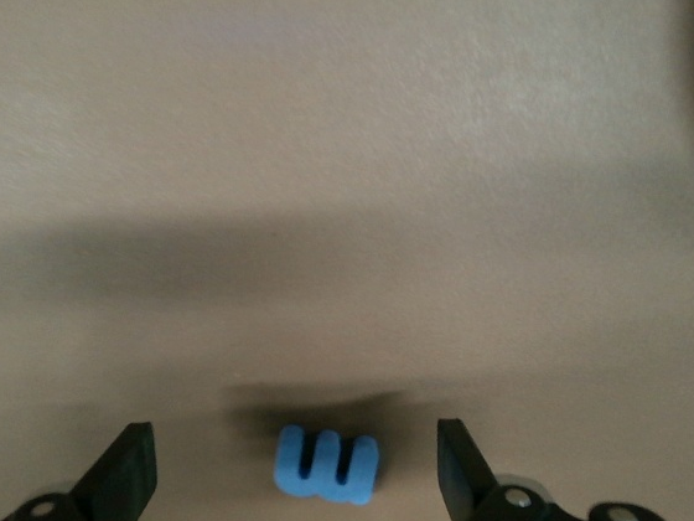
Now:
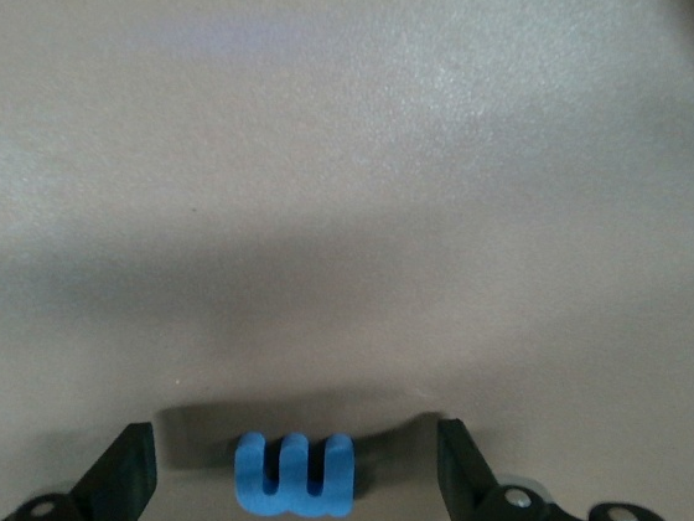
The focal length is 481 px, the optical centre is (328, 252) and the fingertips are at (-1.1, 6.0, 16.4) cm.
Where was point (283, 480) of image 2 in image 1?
[315, 467]
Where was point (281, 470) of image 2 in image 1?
[316, 459]
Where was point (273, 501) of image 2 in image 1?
[305, 485]
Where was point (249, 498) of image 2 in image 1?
[286, 479]
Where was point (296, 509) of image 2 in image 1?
[323, 493]
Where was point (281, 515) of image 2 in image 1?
[311, 497]
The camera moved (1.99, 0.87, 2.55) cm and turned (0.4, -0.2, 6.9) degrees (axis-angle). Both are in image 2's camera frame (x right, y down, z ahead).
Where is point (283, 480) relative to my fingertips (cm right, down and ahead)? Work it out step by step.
Same point in image 1: (315, 467)
Lens distortion: small
Corrected for the turn = (315, 467) rotated by (-0.4, 0.2, -6.9) degrees = (343, 471)
Shift in x = 343 - 283 = 60 px
Pixels from centre = 343 - 328 = 15 px
Depth = (focal length * move right - pixels from centre * move ahead) / shift = (481 * 1.99 - 15 * 2.55) / 60 = (957.19 - 38.25) / 60 = 918.94 / 60 = 15.3 cm
Right of the camera = (x - centre x) * depth / focal length = (283 - 328) * 15.3 / 481 = -1.4 cm
Down from the camera = (y - centre y) * depth / focal length = (480 - 252) * 15.3 / 481 = 7.3 cm
Offset = (right, down, depth) - fingertips = (-1.4, 7.3, 15.3) - (-1.1, 6.0, 16.4) = (-0.3, 1.3, -1.1) cm
Is that point where the fingertips would close? maybe
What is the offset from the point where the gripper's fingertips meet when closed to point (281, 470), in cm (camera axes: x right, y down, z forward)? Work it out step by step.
Same point in image 1: (316, 459)
Lens distortion: small
Corrected for the turn = (316, 459) rotated by (-0.4, 0.2, -6.9) degrees = (343, 463)
Shift in x = 343 - 281 = 62 px
Pixels from centre = 343 - 328 = 15 px
Depth = (focal length * move right - pixels from centre * move ahead) / shift = (481 * 1.99 - 15 * 2.55) / 62 = (957.19 - 38.25) / 62 = 918.94 / 62 = 14.8 cm
Right of the camera = (x - centre x) * depth / focal length = (281 - 328) * 14.8 / 481 = -1.4 cm
Down from the camera = (y - centre y) * depth / focal length = (470 - 252) * 14.8 / 481 = 6.7 cm
Offset = (right, down, depth) - fingertips = (-1.4, 6.7, 14.8) - (-1.1, 6.0, 16.4) = (-0.3, 0.7, -1.6) cm
Is that point where the fingertips would close? yes
